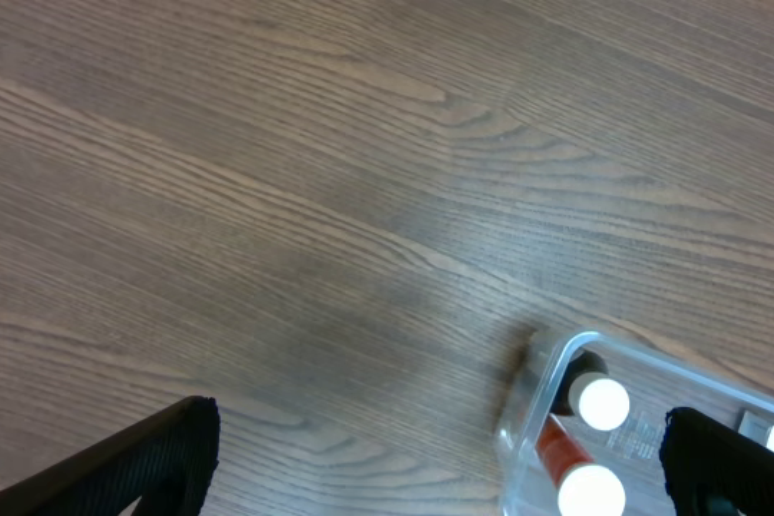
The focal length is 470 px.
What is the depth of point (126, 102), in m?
0.359
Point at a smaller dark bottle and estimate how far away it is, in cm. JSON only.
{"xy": [591, 396], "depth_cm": 26.3}
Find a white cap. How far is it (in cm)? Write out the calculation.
Position in the image: (591, 492)
Endpoints: (559, 489), (622, 489)
Span in pixels = 622 − 559 = 63 px
True span ≈ 3.2 cm
Distance from the camera = focal length × true span / span in pixels = 470 × 3.2 / 63 = 23.9 cm
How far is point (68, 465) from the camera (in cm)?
6.4
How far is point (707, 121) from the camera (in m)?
0.390
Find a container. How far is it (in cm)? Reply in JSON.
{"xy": [664, 384], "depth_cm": 38.3}
